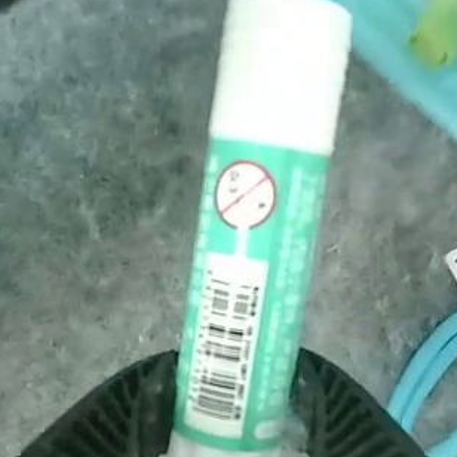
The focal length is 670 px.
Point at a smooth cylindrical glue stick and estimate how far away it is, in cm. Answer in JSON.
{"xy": [285, 42], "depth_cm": 11.0}
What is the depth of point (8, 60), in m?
0.190
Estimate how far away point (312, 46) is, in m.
0.111
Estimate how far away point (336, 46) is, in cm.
11.5
